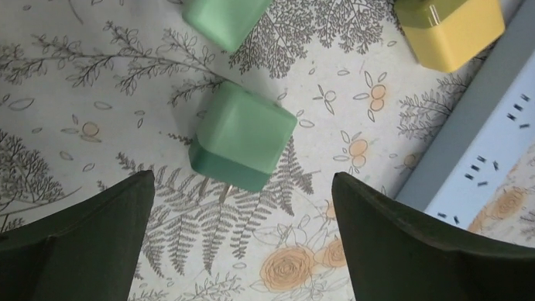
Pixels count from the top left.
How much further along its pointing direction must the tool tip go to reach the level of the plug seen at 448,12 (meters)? Around 0.068 m forward.
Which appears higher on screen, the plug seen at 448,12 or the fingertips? The plug seen at 448,12 is higher in the 2D image.
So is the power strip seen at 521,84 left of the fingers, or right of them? Confirmed: right.
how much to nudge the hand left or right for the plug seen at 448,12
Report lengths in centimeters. 10.0 cm right, approximately.
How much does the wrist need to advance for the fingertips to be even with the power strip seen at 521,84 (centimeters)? Estimated 6.1 cm.
